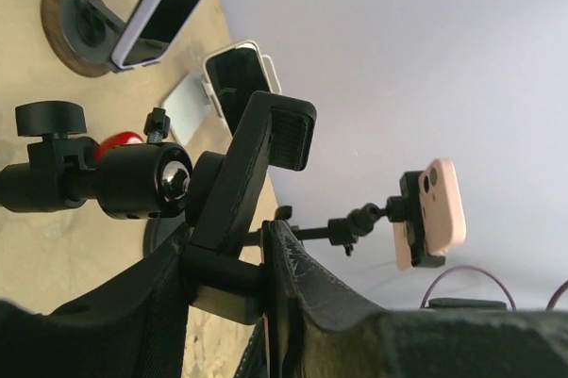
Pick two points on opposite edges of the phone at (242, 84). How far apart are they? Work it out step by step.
True span ≈ 7.6 cm
Edge pixels: (211, 98), (266, 74)
Span in pixels = √((266 − 211)² + (98 − 74)²) = 60 px
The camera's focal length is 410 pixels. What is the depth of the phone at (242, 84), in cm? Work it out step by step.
Distance from the camera = focal length × true span ÷ span in pixels = 410 × 7.6 ÷ 60 = 51.9 cm
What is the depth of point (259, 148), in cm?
13.3
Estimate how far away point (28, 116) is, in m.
0.158
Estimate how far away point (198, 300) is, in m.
0.114
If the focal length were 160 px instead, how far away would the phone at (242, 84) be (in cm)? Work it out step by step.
Distance from the camera = focal length × true span ÷ span in pixels = 160 × 7.6 ÷ 60 = 20.3 cm
